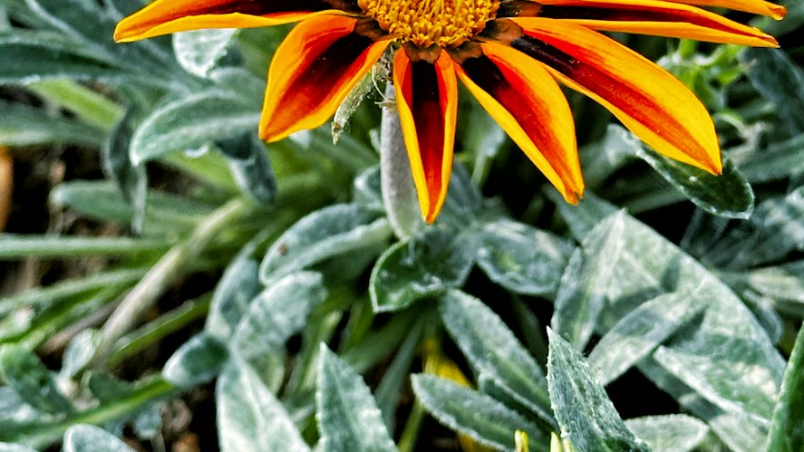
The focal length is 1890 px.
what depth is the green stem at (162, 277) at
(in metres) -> around 0.284 metres
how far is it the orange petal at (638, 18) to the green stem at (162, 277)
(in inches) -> around 4.2 inches
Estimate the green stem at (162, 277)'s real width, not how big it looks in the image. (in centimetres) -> around 0.4 centimetres
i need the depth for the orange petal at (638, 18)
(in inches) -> around 8.2 inches
